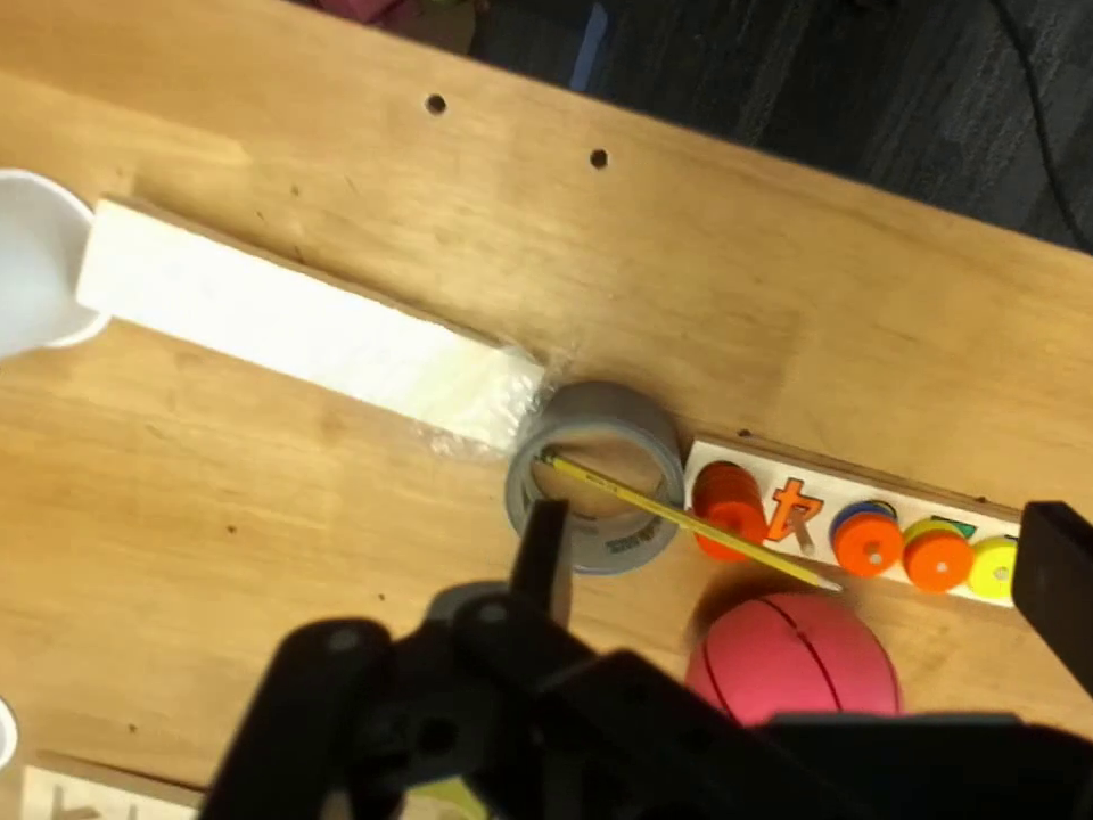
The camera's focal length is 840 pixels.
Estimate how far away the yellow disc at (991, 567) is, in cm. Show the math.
Physical size: about 3.5 cm
Opposite edges: (988, 597), (996, 538)
Apparent size = sqrt((996 - 988)^2 + (597 - 538)^2) = 60 px
Distance = focal length * physical size / apparent size = 840 * 3.5 / 60 = 49.0 cm
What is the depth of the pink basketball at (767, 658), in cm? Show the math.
Physical size: about 10.3 cm
Opposite edges: (689, 665), (884, 650)
Apparent size = sqrt((884 - 689)^2 + (665 - 650)^2) = 196 px
Distance = focal length * physical size / apparent size = 840 * 10.3 / 196 = 44.1 cm
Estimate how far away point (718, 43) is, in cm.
125.9
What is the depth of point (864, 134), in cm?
131.7
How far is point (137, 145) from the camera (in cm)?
40.5
